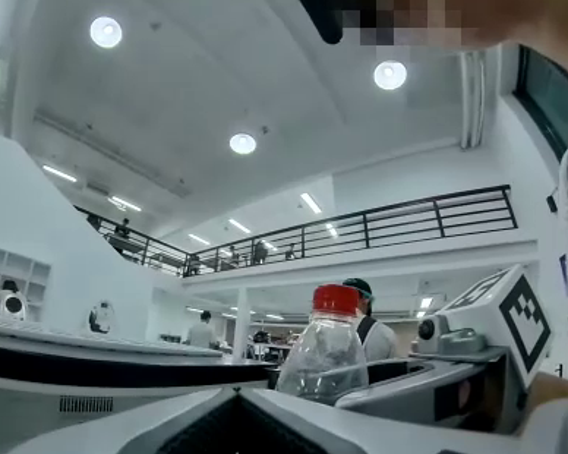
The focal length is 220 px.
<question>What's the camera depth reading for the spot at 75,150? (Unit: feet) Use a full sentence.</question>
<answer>Seen from the camera, the spot at 75,150 lies at a depth of 15.1 feet.</answer>
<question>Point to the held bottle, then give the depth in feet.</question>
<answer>331,349, 0.4 feet</answer>
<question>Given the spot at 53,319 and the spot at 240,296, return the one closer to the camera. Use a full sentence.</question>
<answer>Out of the spot at 53,319 and the spot at 240,296, closest to the camera is the spot at 53,319.</answer>
